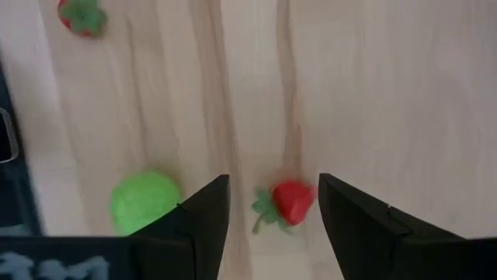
Query: How much left-right adjustment before the fingers are lined up with the strawberry at (291, 200)?
Result: Just about 0.7 in right.
Query: vertical offset of the strawberry at (291, 200) from the tool axis in the gripper's frame?
Result: It's 1.7 in down.
Query: Estimate depth: the strawberry at (291, 200).
Result: About 6.8 in.
